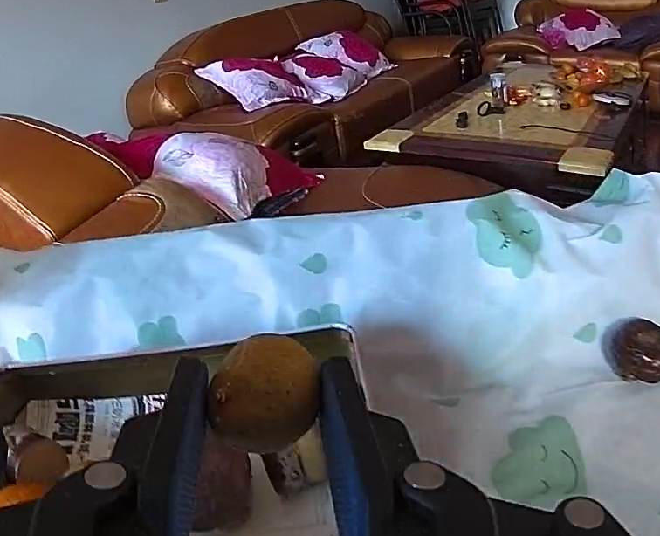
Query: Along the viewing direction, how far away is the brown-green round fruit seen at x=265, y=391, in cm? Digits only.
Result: 11.6
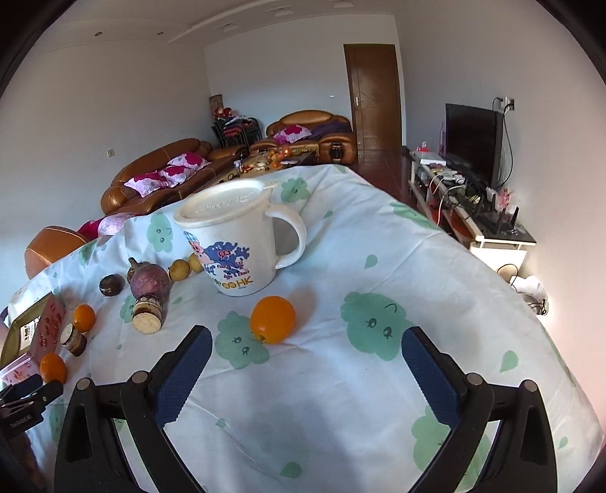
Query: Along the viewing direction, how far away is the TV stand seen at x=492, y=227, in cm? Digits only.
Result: 77.3
